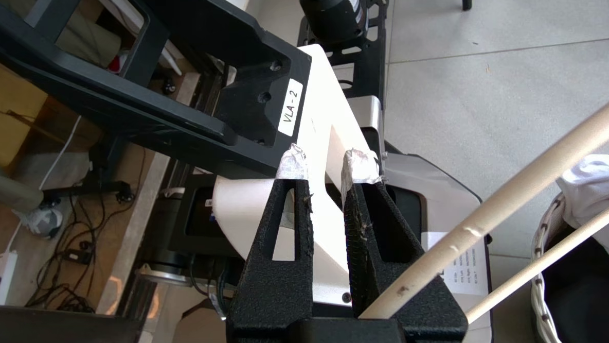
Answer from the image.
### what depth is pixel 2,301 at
121.2 cm

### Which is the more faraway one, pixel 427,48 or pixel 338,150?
Pixel 427,48

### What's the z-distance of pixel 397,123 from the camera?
103.1 cm

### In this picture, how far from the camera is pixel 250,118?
21.1 cm

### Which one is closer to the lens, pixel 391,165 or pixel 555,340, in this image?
Pixel 555,340

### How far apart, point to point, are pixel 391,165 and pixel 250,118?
54.1 cm

